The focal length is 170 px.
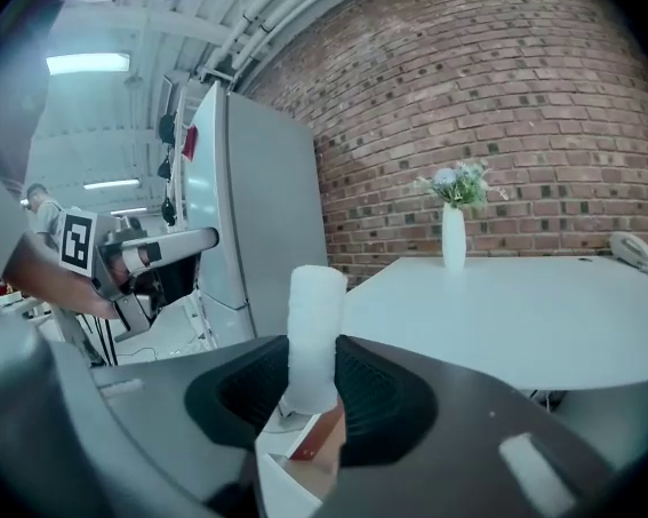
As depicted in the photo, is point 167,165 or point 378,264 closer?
point 378,264

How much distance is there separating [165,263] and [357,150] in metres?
0.893

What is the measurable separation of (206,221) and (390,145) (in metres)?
0.826

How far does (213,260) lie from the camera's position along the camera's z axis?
55.7cm

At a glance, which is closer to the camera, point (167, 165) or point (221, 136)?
point (221, 136)

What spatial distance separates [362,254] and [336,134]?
0.664m

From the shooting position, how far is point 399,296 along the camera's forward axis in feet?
1.202

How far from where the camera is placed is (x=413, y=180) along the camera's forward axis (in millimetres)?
645

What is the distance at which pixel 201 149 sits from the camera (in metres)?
0.490

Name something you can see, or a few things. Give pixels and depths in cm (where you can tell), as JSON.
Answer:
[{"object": "white cylinder", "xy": [317, 331], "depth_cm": 9.8}, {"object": "brick wall", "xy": [543, 93]}]

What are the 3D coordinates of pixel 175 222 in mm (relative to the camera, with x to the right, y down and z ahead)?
(-1346, -329, 1235)

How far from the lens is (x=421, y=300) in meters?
0.333

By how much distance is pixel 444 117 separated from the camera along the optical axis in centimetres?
48.9

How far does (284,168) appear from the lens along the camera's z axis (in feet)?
2.218

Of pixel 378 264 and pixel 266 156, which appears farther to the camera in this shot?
pixel 378 264

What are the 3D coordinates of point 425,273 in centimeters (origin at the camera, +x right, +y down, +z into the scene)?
(30.8, 4.6, 48.3)

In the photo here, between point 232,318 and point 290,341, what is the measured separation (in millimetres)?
594

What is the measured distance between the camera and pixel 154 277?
0.539ft
